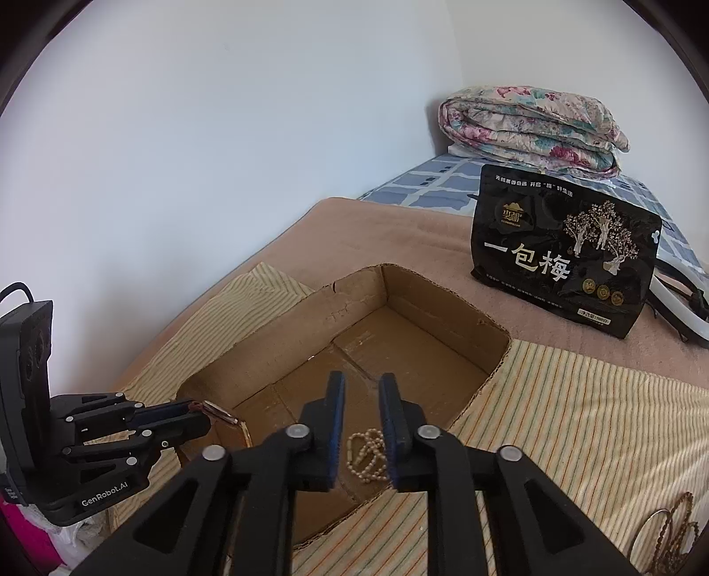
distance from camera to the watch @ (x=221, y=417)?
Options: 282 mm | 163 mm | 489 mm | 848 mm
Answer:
163 mm
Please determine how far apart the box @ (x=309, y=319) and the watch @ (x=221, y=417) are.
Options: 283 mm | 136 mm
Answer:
136 mm
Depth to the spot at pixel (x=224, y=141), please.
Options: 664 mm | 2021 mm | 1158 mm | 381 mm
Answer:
381 mm
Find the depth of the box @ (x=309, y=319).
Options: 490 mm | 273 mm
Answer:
273 mm
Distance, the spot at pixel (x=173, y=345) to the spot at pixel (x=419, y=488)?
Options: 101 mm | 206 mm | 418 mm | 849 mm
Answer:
418 mm
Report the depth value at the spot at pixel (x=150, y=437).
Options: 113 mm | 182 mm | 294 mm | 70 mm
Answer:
113 mm
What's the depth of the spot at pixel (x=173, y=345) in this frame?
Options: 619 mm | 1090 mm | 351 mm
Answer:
351 mm
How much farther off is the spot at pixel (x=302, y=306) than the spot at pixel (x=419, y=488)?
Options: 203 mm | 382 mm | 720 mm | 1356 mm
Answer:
203 mm
